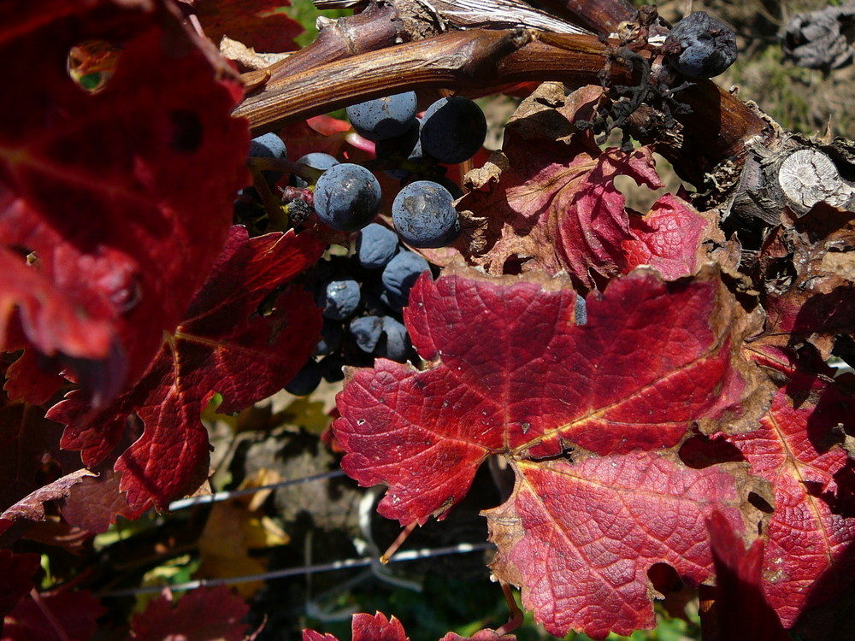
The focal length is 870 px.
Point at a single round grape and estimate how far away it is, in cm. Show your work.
Position in the image: (700, 46)
Edge pixels: (662, 45), (735, 46)
Size in the image = sqrt((735 - 662)^2 + (46 - 45)^2) = 73 px
Real size ≈ 1.3 cm
Depth = focal length * real size / size in the image = 870 * 1.3 / 73 = 15.5 cm
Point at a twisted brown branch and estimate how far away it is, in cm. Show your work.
Position in the image: (504, 67)
Edge pixels: (238, 106), (764, 123)
Size in the image = sqrt((764 - 238)^2 + (123 - 106)^2) = 526 px
Real size ≈ 8.9 cm
Depth = focal length * real size / size in the image = 870 * 8.9 / 526 = 14.7 cm
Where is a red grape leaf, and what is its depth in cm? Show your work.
Position in the image: (542, 379)
Edge pixels: (333, 427), (737, 335)
Size in the image = sqrt((737 - 333)^2 + (427 - 335)^2) = 414 px
Real size ≈ 7.5 cm
Depth = focal length * real size / size in the image = 870 * 7.5 / 414 = 15.8 cm
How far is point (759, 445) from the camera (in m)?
0.17
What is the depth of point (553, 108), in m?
0.17
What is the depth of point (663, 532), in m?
0.15
